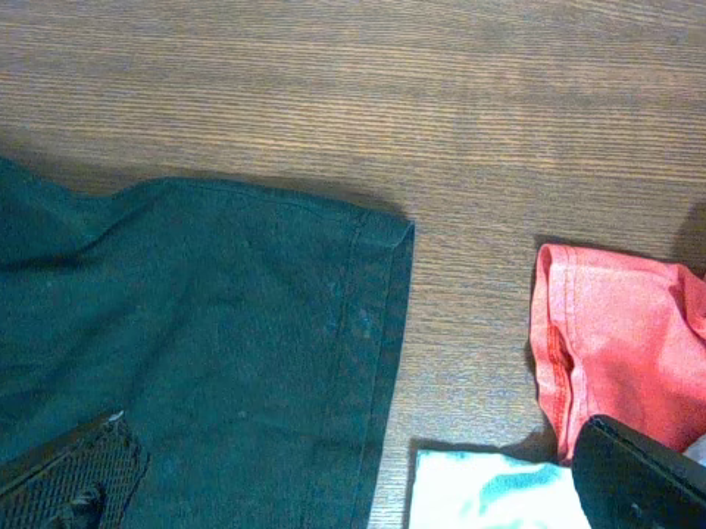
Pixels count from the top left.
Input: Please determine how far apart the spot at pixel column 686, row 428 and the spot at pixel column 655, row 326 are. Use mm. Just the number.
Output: 56
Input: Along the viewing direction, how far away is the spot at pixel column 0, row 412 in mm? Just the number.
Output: 239
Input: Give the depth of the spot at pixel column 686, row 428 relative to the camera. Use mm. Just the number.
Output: 254
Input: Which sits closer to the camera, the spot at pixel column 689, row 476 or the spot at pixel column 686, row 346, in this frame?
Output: spot at pixel column 689, row 476
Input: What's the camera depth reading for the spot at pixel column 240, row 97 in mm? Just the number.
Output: 265
